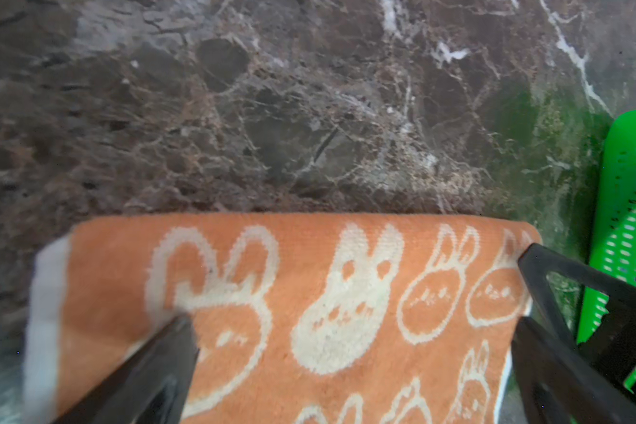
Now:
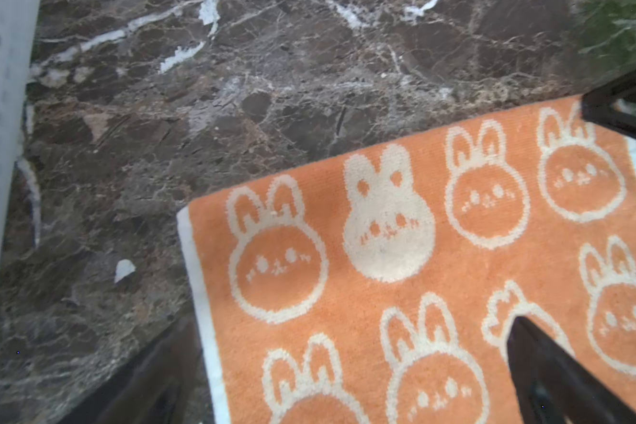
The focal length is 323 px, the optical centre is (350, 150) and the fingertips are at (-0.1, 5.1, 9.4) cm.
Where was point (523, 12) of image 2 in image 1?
[510, 113]
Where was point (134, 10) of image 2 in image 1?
out of view
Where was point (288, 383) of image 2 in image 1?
out of view
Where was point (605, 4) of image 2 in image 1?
[550, 138]
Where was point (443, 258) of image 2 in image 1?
[377, 352]
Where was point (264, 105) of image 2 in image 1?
[235, 68]
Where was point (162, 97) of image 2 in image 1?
out of view
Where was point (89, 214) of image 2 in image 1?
out of view
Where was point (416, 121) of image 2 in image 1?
[396, 180]
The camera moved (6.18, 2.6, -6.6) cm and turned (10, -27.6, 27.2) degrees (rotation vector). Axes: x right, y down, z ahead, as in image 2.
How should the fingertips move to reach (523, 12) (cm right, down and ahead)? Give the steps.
In image 1: (510, 113)
Lens distortion: small
Without the rotation = (510, 113) rotated by (-10, 27.6, -27.2) degrees = (728, 19)
Disparity in x = 728 − 523 = 205 px
Pixels from centre = 728 − 350 = 378 px
Depth = (focal length × move right − pixels from centre × move ahead) / disparity = (323 × 6.18 − 378 × (-6.6)) / 205 = (1996.14 − (-2494.8)) / 205 = 4490.94 / 205 = 21.9 cm
Right of the camera ≈ 11.8 cm
Down from the camera ≈ -8.8 cm
Offset = (right, down, depth) − fingertips = (11.8, -8.8, 21.9) − (-0.1, 5.1, 9.4) = (11.9, -13.9, 12.5) cm
Between the fingers? no
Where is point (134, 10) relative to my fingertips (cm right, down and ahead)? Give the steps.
In image 1: out of view, so can't triangulate
Depth by eye ≈ 19.1 cm
Right of the camera ≈ -12.7 cm
Down from the camera ≈ -7.8 cm
Offset = (right, down, depth) − fingertips = (-12.7, -7.8, 19.1) − (-0.1, 5.1, 9.4) = (-12.6, -12.9, 9.7) cm
Between the fingers? no
